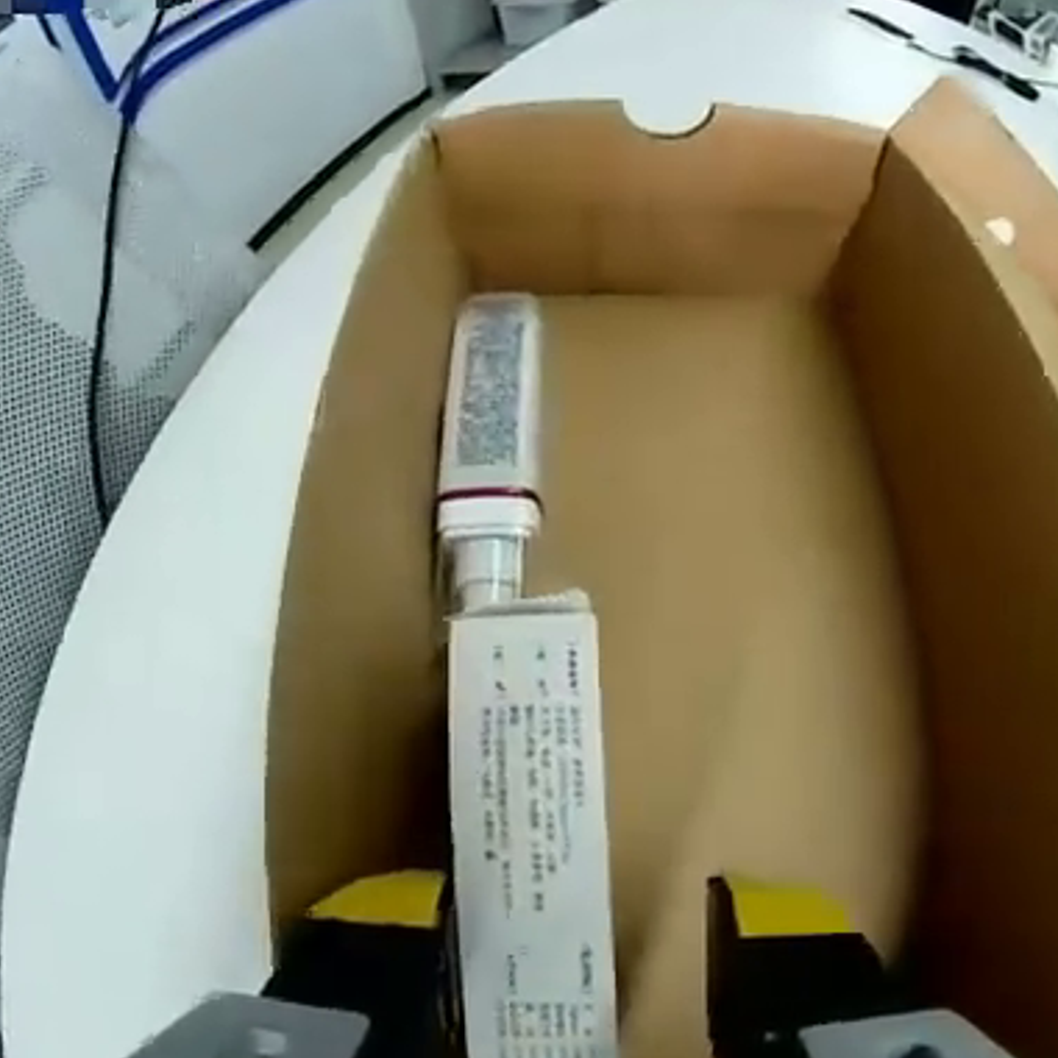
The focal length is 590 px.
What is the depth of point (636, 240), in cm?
18.2
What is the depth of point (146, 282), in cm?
18.6
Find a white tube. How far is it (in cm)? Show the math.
Position in the image: (491, 416)
Edge pixels: (441, 453), (536, 454)
Apparent size = sqrt((536 - 441)^2 + (454 - 453)^2) = 95 px
Physical size ≈ 2.7 cm
Distance = focal length * physical size / apparent size = 590 * 2.7 / 95 = 16.8 cm
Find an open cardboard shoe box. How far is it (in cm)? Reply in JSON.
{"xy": [1000, 555], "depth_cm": 12.2}
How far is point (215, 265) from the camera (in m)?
0.213
